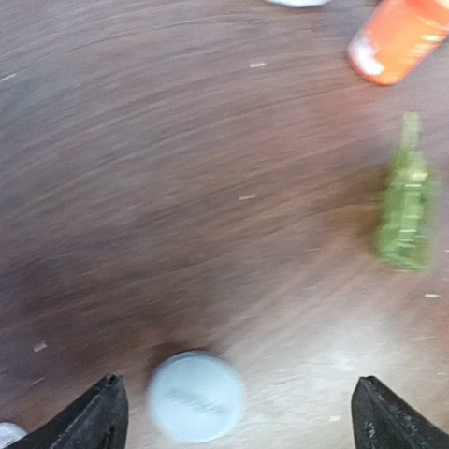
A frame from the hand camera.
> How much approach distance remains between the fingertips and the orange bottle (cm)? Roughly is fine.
17
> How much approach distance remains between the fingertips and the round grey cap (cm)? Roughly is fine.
4
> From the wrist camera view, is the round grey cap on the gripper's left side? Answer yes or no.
yes
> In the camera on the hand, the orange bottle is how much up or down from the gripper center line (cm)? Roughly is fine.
up: 15
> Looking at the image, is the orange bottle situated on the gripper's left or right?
right
